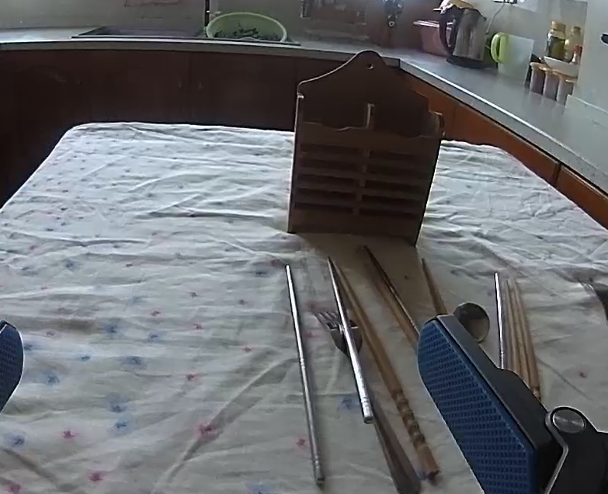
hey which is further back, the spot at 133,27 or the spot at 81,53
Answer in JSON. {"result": "spot at 133,27"}
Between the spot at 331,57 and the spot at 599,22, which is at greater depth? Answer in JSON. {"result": "spot at 331,57"}
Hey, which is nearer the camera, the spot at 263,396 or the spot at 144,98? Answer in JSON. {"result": "spot at 263,396"}
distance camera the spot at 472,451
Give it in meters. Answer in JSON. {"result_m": 0.09}
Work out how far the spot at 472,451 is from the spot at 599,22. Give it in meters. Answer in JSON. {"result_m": 1.28}
